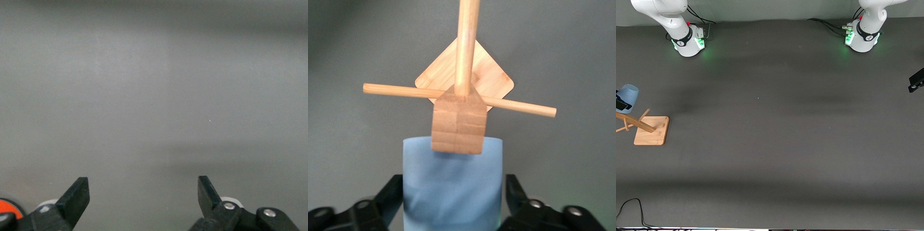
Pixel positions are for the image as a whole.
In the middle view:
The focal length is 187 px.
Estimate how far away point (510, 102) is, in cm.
19.6
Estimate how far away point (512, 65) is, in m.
0.406
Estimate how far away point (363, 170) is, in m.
0.463
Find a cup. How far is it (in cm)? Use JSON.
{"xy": [452, 193], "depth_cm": 11.5}
